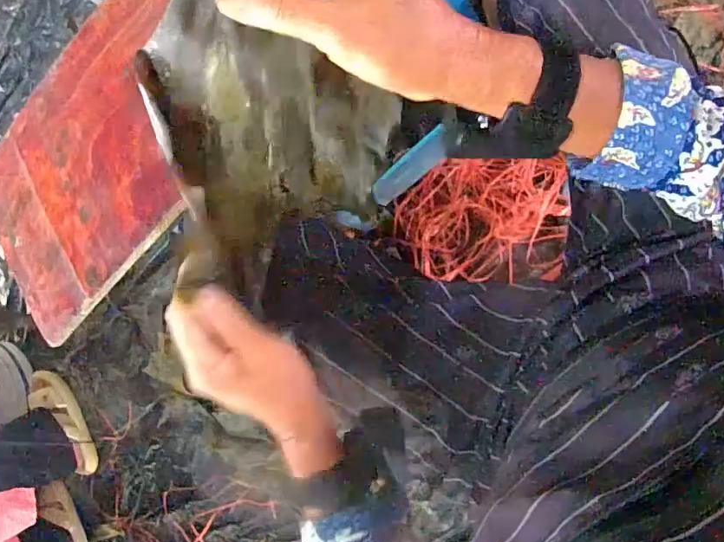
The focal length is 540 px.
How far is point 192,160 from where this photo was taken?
0.291 m

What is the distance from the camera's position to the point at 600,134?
0.251 metres

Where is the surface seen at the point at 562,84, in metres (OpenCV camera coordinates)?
(0.096, -0.085, 0.229)

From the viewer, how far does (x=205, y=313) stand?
338 millimetres

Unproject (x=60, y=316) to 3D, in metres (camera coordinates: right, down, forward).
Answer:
(-0.321, 0.059, 0.509)

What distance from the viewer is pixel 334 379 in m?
0.447

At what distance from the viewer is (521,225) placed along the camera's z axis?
2.595 ft

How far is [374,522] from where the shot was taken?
37.5 cm

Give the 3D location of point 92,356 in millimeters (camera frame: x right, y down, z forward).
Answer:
(-575, 202, 1043)

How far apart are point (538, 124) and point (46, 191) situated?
0.496 meters

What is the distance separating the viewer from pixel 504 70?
0.223 metres

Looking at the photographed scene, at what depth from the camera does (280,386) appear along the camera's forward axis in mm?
355

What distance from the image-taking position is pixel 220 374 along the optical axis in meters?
0.338

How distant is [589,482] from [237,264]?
270 millimetres
